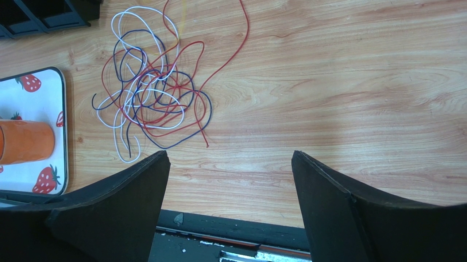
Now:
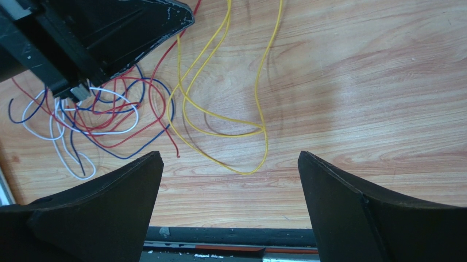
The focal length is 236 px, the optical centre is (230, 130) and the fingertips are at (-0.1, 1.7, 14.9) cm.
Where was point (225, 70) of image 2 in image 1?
[253, 92]
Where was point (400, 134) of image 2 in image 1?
[376, 154]
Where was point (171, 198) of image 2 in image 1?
[192, 187]
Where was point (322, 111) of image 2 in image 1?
[319, 130]
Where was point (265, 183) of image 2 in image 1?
[269, 183]
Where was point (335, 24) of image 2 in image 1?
[334, 71]
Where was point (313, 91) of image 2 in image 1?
[314, 114]
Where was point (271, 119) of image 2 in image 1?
[281, 132]
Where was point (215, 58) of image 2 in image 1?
[247, 83]
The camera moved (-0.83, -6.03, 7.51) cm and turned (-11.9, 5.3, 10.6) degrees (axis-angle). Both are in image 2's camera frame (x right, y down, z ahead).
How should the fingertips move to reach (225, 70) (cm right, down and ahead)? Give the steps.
Match in image 1: (253, 92)
Lens distortion: small
With the camera's turn undone = (253, 92) rotated by (11.9, -5.3, -10.6) degrees = (219, 38)
Shift in y = 38 − 70 = -32 px
Pixels from centre = 38 − 130 = -92 px
Depth = (focal length × move down − pixels from centre × move ahead) ÷ shift = (236 × (-6.03) − (-92) × 7.51) ÷ (-32) = (-1423.08 − (-690.92)) ÷ (-32) = -732.16 ÷ (-32) = 22.9 cm
Right of the camera = (x − centre x) × depth ÷ focal length = (225 − 230) × 22.9 ÷ 236 = -0.5 cm
Down from the camera = (y − centre y) × depth ÷ focal length = (70 − 130) × 22.9 ÷ 236 = -5.8 cm
From the fingertips = (right, down, depth) − fingertips = (-0.5, -5.8, 22.9) − (-0.1, 1.7, 14.9) = (-0.4, -7.5, 8.0) cm
Between the fingers? no
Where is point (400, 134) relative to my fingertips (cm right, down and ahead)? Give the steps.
Match in image 1: (376, 154)
Lens distortion: small
With the camera's turn undone = (376, 154) rotated by (11.9, -5.3, -10.6) degrees = (346, 81)
Shift in x = 346 − 400 = -54 px
Pixels from centre = 346 − 230 = 116 px
Depth = (focal length × move right − pixels from centre × move ahead) ÷ shift = (236 × (-0.83) − 116 × 7.51) ÷ (-54) = (-195.88 − 871.16) ÷ (-54) = -1067.04 ÷ (-54) = 19.8 cm
Right of the camera ≈ 14.5 cm
Down from the camera ≈ 0.3 cm
From the fingertips = (right, down, depth) − fingertips = (14.5, 0.3, 19.8) − (-0.1, 1.7, 14.9) = (14.6, -1.4, 4.9) cm
Between the fingers? no
